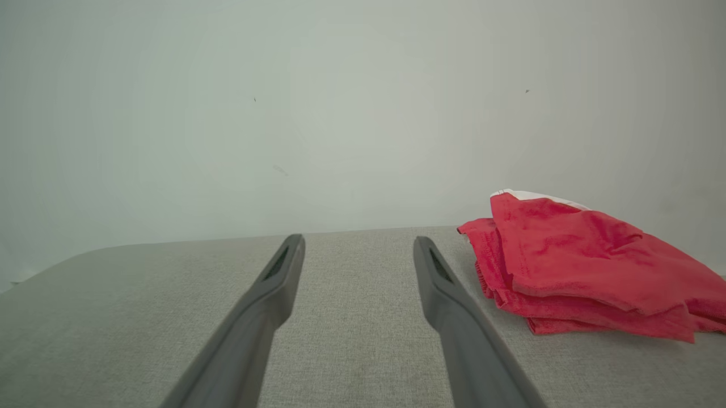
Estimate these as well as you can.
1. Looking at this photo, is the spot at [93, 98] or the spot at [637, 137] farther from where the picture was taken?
the spot at [93, 98]
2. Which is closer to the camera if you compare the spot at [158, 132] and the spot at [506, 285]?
the spot at [506, 285]
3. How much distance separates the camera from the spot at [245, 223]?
734 millimeters
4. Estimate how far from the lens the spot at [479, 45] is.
530 millimeters
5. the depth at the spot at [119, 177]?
732 millimeters
